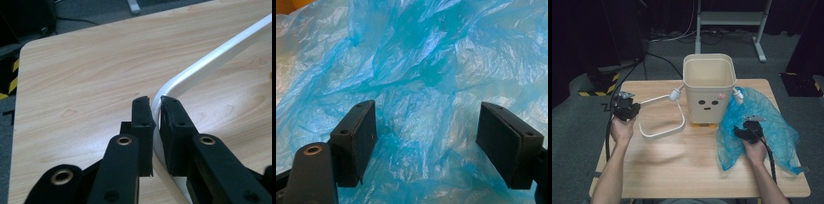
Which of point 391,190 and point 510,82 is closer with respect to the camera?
point 391,190

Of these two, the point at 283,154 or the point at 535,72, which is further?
the point at 535,72

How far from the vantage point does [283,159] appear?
99mm

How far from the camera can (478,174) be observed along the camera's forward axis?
0.099 m

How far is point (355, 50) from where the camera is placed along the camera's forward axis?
0.110 meters

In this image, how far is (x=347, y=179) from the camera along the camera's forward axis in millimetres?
68

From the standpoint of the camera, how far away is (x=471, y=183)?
0.317ft

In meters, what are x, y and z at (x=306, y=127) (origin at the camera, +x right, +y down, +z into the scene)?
(-0.058, 0.014, 0.102)

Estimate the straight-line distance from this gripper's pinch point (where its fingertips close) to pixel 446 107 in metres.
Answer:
0.013

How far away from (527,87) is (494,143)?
6.7 cm

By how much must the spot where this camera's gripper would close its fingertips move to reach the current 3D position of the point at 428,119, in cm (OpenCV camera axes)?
(0.1, 0.4, -0.3)

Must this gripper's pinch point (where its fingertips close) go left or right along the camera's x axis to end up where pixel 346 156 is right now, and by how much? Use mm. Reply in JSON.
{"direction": "left", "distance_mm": 32}

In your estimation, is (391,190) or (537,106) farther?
(537,106)

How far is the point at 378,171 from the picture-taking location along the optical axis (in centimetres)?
9.8

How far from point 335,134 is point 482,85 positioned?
93 millimetres

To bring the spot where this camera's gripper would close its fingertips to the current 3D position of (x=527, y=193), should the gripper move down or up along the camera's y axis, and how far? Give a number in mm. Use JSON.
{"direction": "down", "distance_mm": 35}

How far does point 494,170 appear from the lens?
91mm

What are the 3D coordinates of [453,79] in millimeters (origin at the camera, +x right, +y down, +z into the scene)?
(26, -14, 116)

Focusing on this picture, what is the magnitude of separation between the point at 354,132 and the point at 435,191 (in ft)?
0.186

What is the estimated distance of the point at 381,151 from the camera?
10.0cm

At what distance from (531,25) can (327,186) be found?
16.4 centimetres

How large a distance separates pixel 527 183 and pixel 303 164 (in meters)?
0.076

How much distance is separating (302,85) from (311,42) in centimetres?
2.6

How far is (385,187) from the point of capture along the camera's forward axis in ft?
0.312

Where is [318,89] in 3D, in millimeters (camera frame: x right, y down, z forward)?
(-53, -7, 104)
